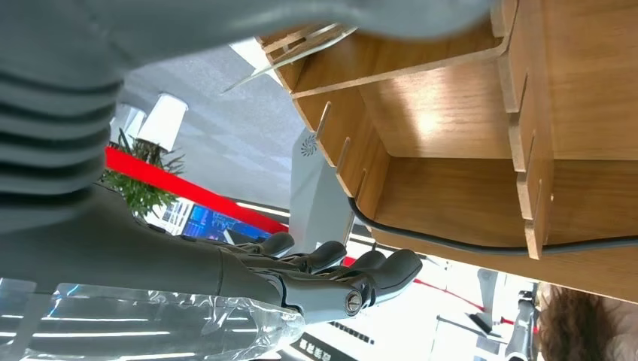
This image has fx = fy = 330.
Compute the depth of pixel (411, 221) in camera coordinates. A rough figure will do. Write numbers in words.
Twenty centimetres
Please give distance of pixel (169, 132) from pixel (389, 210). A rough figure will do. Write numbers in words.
Two hundred eighty-six centimetres
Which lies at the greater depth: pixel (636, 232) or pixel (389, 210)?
Pixel (389, 210)
